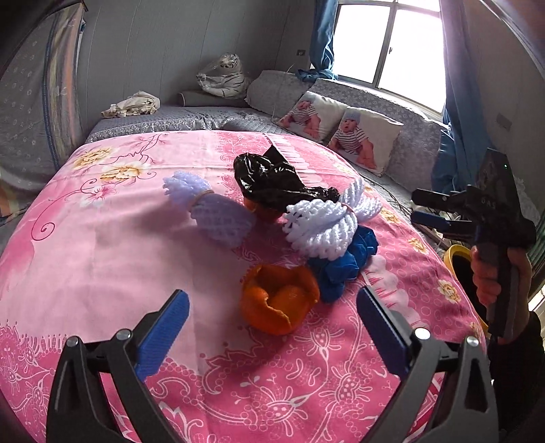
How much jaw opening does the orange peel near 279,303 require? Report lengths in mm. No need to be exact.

57

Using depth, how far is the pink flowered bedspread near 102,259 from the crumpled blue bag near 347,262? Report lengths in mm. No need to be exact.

242

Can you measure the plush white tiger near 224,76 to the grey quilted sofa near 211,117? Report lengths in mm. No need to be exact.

843

